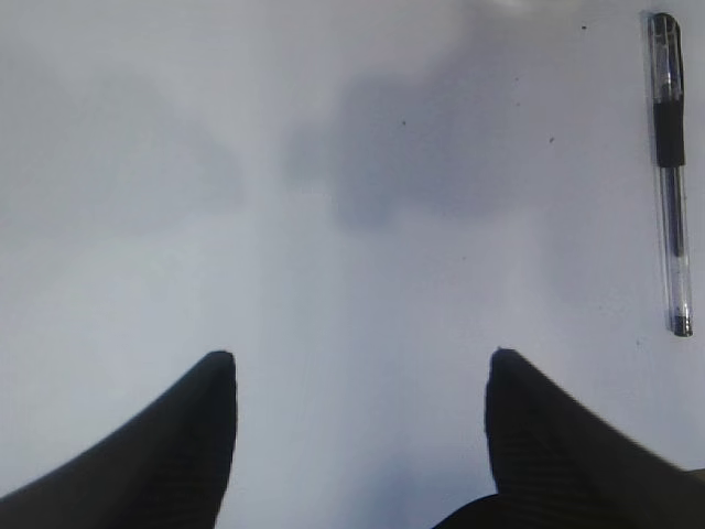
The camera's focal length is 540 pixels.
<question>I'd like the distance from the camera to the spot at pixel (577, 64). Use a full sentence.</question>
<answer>The distance from the camera to the spot at pixel (577, 64) is 0.247 metres.</answer>
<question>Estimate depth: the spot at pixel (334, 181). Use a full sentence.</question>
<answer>Looking through the camera, the spot at pixel (334, 181) is about 0.237 metres away.</answer>
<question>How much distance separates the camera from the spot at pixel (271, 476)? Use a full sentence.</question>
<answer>From the lens, the spot at pixel (271, 476) is about 0.249 metres away.</answer>
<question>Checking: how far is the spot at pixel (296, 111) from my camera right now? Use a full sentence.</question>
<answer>Relative to the camera, the spot at pixel (296, 111) sits at a depth of 0.232 metres.</answer>
